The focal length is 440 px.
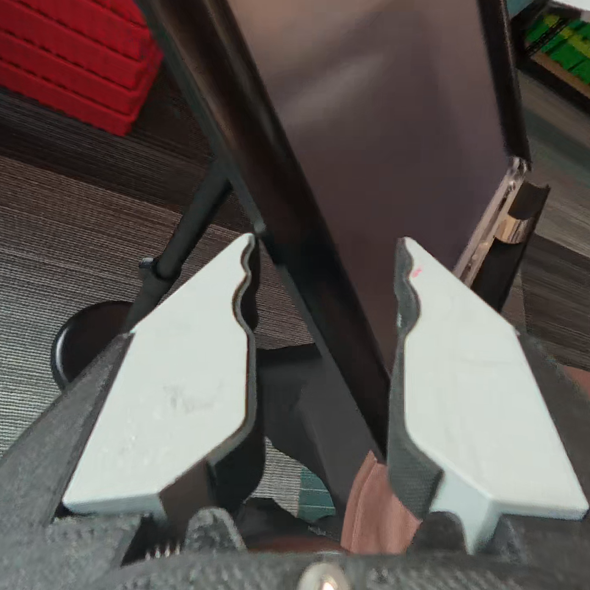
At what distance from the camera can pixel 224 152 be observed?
113mm

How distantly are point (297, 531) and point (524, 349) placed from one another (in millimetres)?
767

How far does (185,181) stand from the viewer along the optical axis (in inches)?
48.67

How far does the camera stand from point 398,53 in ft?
0.58

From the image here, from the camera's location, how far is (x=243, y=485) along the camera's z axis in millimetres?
77

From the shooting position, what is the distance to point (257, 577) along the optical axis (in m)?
0.05

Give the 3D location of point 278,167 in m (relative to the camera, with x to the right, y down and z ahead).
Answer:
(-0.004, -0.035, 0.119)

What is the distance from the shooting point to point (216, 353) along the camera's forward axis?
0.295 ft

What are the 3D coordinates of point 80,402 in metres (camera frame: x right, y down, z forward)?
(-0.037, 0.018, 0.081)

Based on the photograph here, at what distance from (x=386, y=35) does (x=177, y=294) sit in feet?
0.45

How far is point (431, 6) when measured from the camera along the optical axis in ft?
0.66

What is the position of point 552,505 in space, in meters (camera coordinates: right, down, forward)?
(0.036, 0.029, 0.060)

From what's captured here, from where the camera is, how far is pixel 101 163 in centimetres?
115.4

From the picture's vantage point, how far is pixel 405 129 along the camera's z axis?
0.604 feet
